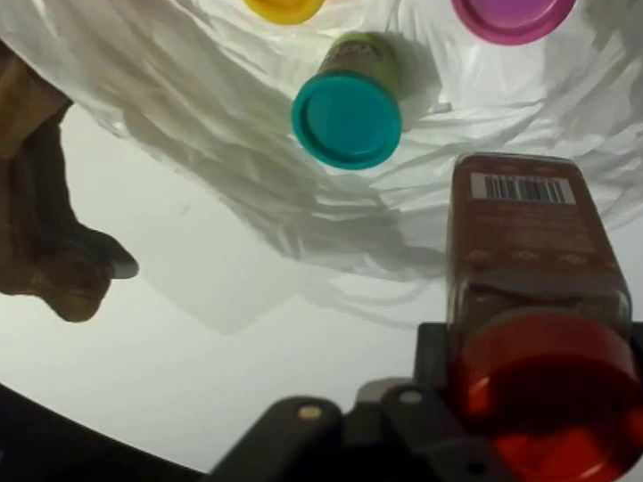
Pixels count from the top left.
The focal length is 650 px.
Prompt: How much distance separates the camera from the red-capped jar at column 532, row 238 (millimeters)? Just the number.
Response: 163

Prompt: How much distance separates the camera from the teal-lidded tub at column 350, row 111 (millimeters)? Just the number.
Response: 301

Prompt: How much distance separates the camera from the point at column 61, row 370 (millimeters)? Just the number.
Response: 576

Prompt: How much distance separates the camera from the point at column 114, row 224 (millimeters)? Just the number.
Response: 450

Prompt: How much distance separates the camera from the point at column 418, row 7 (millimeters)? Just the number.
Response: 309

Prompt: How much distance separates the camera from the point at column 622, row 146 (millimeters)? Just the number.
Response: 287

